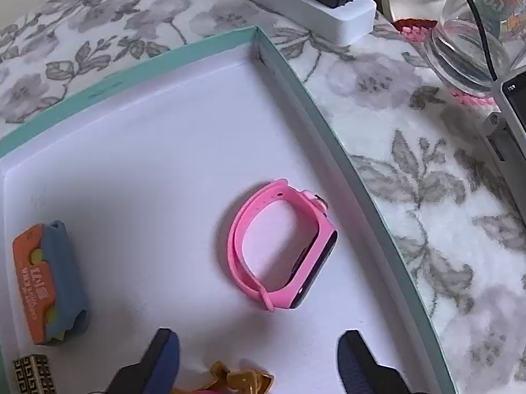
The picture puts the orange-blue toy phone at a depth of 0.162 metres.
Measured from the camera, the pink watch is 0.169 metres away.
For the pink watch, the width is 0.049 metres.
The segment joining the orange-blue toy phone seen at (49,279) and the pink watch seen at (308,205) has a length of 0.146 metres.
